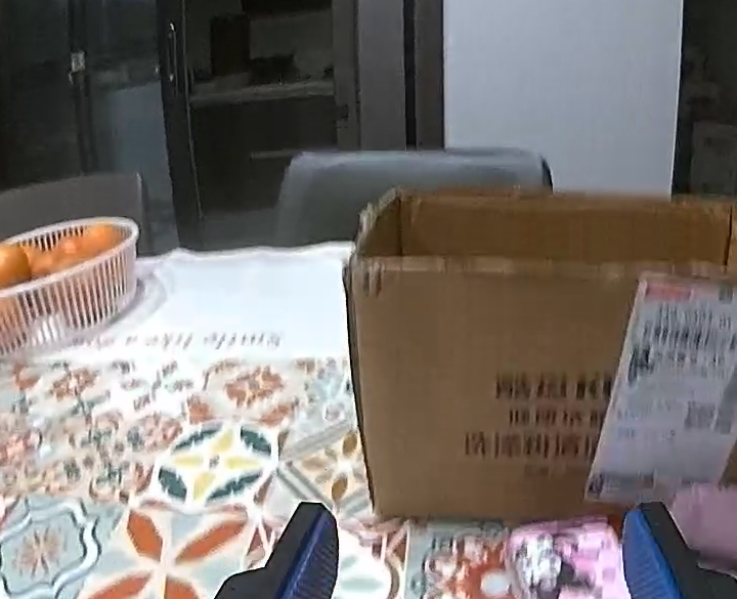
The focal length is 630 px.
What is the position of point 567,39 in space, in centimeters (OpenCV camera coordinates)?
(45.1, -63.4, 136.7)

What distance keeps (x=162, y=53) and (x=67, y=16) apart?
1.278 feet

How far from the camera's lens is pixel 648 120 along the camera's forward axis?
1.408 meters

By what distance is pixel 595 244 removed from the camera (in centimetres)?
38.9

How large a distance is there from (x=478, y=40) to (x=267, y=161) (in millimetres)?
2293

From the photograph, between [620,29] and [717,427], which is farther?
[620,29]

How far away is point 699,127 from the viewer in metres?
3.128

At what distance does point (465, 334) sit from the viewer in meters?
0.278

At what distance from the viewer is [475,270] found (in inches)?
10.44

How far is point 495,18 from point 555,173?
1.360ft

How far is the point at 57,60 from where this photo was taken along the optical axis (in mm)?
1685

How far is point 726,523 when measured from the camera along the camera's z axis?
0.819 ft

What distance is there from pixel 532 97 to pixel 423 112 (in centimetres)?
27.2

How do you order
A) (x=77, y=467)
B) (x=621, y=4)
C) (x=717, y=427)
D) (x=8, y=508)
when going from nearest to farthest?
(x=717, y=427)
(x=8, y=508)
(x=77, y=467)
(x=621, y=4)

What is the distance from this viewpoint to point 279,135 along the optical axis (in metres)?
3.484

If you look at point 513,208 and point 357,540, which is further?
point 513,208

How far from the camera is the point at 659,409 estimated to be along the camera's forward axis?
0.273 metres

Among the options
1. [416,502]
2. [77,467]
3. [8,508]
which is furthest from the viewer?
[77,467]

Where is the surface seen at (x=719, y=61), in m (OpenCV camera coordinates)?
(2.030, -1.493, 3.175)

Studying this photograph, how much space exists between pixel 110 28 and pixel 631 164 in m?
1.506

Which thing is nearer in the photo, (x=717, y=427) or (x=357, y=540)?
(x=717, y=427)

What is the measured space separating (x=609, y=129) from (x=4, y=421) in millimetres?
1417

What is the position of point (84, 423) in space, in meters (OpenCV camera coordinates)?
(-0.229, 0.092, 0.459)
